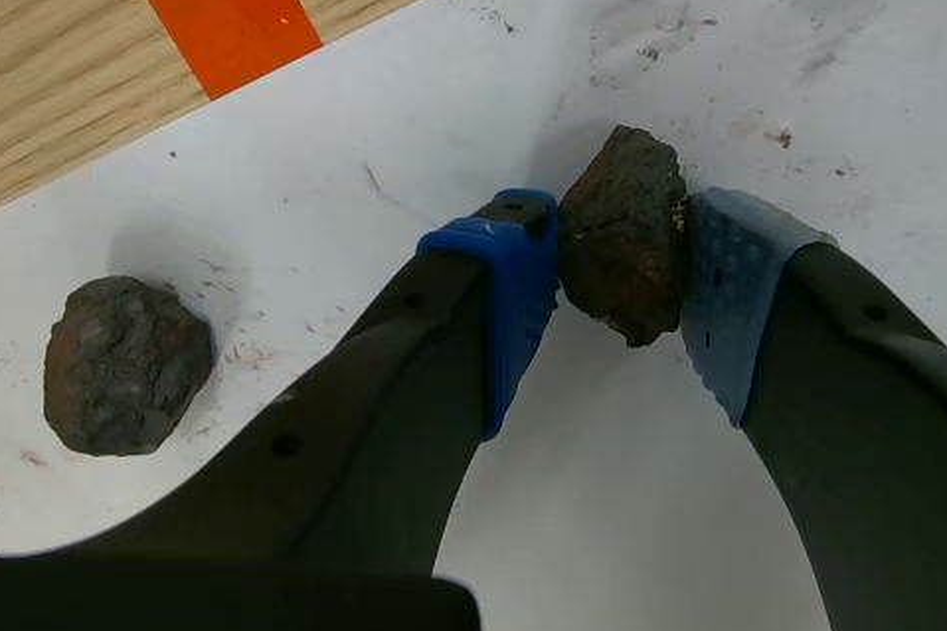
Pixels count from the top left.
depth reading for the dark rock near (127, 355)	11.8 cm
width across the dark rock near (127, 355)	2.2 cm
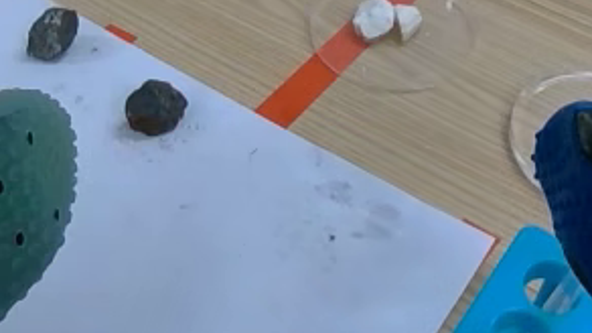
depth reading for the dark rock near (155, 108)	36.7 cm
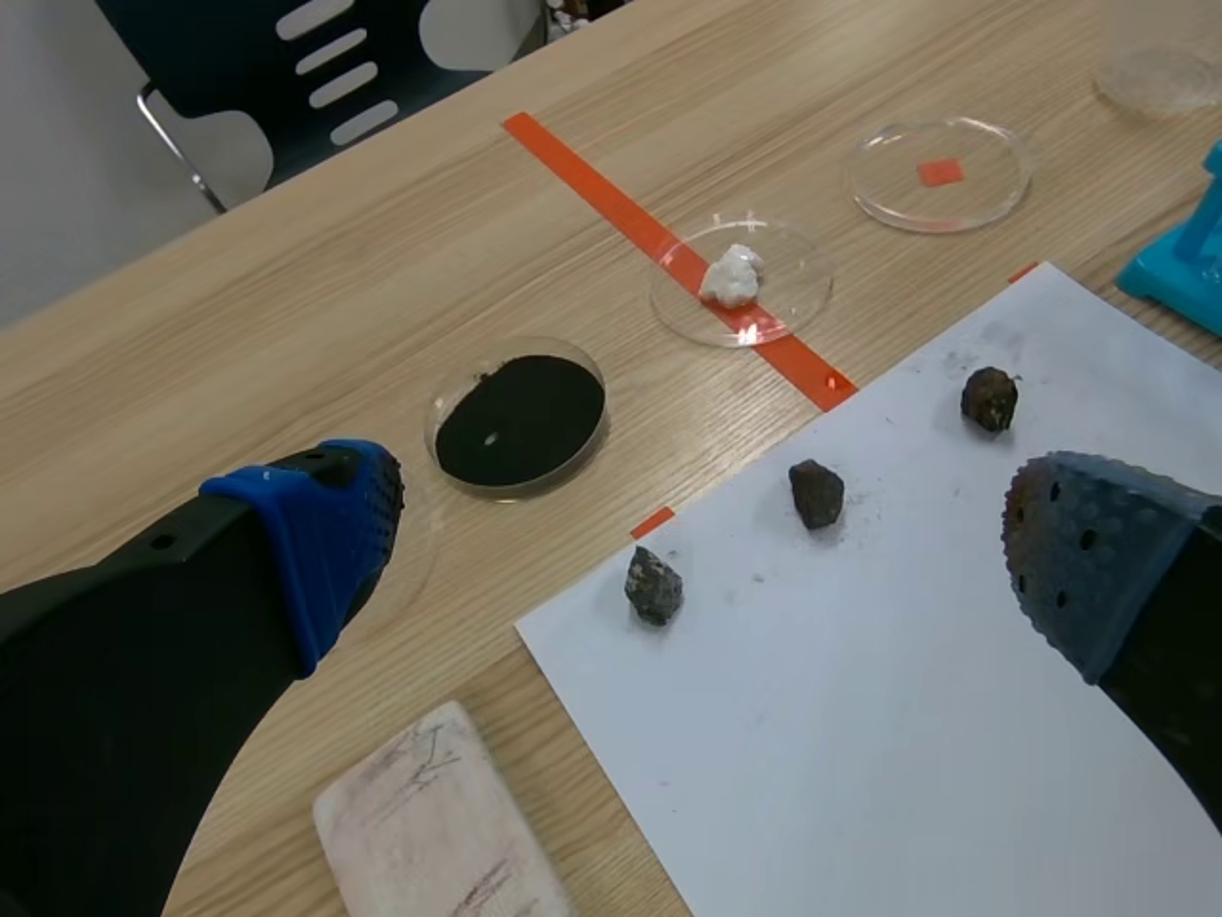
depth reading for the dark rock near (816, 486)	29.1 cm
